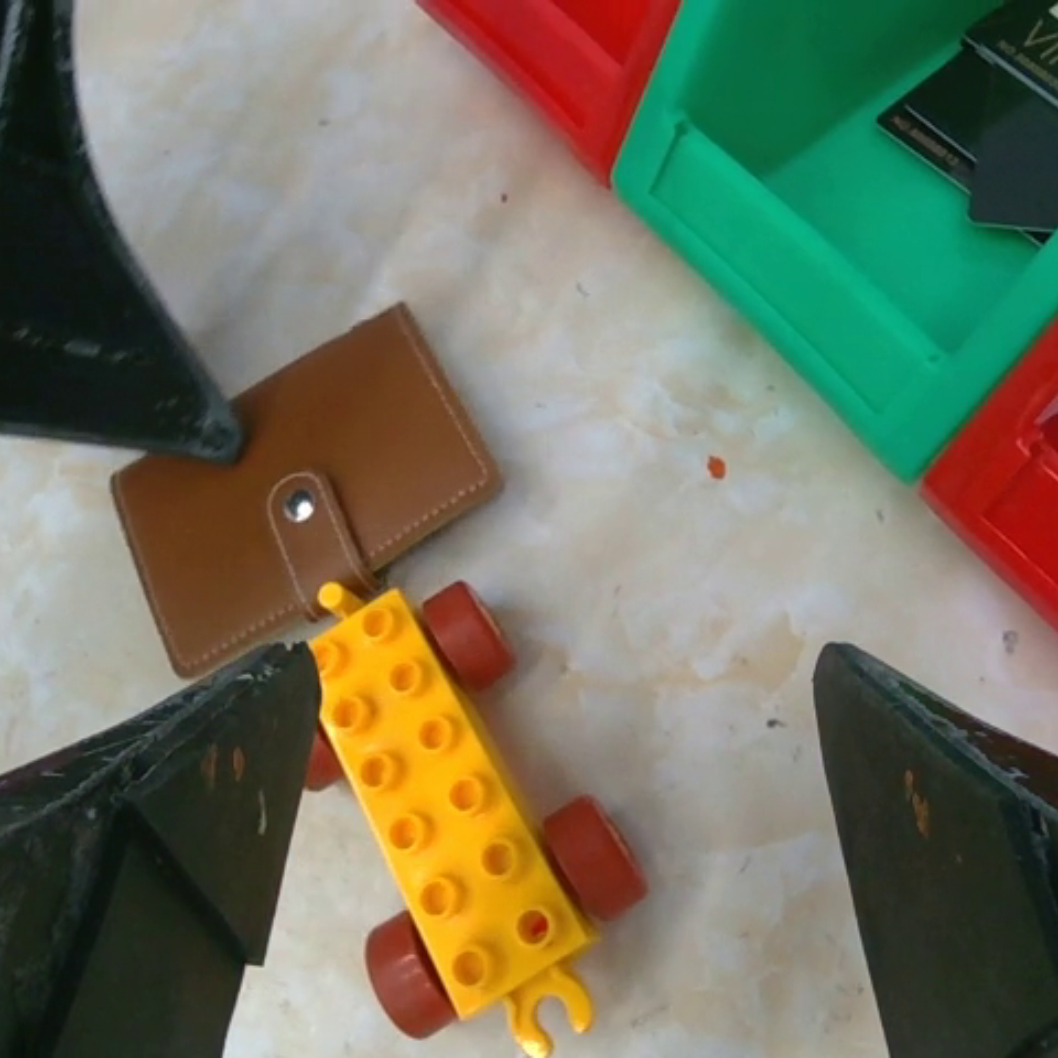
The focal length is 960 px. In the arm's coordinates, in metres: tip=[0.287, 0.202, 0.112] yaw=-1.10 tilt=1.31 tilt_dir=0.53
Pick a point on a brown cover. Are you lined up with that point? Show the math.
Brown cover: pixel (364, 450)
Going straight down, the gripper lands at: (647, 781)
Offset right in the picture ≈ -0.075 m
Offset up in the picture ≈ 0.091 m
Picture right, in the arm's axes = (cos(yaw), sin(yaw)) = (cos(-1.10), sin(-1.10)) = (0.454, -0.891)
Picture up, in the arm's axes = (-sin(yaw), cos(yaw)) = (0.891, 0.454)
Move = offset right · picture right + offset up · picture up = -0.075 · (0.454, -0.891) + 0.091 · (0.891, 0.454) = (0.047, 0.108) m
Goal = tip + move = (0.287, 0.202) + (0.047, 0.108) = (0.334, 0.310) m
Length of the move = √(0.047² + 0.108²) = 0.118 m
Lined up (within 0.02 m)? 0.118 ≥ 0.02, so no
